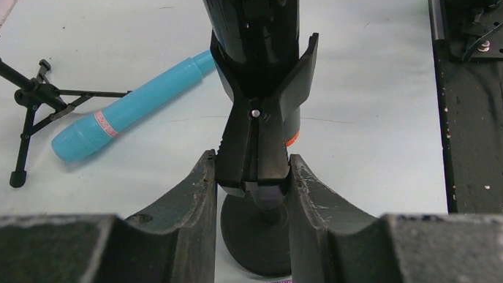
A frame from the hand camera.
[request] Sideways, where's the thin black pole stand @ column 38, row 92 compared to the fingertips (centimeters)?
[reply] left 27.2cm
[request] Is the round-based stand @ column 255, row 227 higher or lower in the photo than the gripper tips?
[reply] lower
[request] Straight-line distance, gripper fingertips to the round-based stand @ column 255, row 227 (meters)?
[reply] 0.193m
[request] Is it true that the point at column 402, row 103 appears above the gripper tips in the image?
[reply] yes
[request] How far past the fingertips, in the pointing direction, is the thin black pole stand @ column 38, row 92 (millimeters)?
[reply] 192mm
